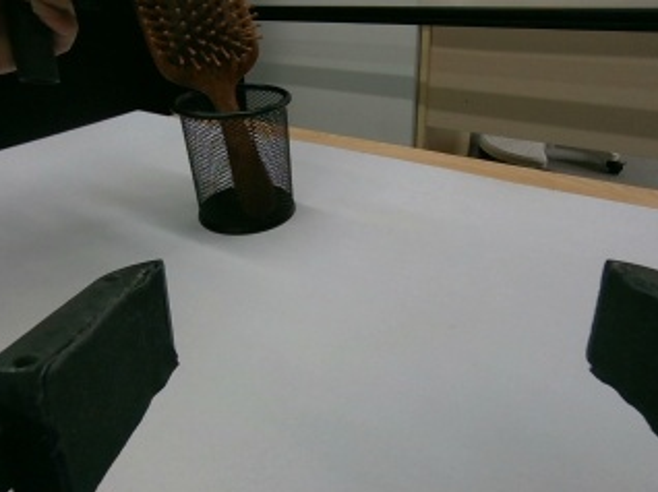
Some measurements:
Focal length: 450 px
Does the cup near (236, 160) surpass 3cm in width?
yep
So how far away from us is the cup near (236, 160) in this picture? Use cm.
~32.8cm
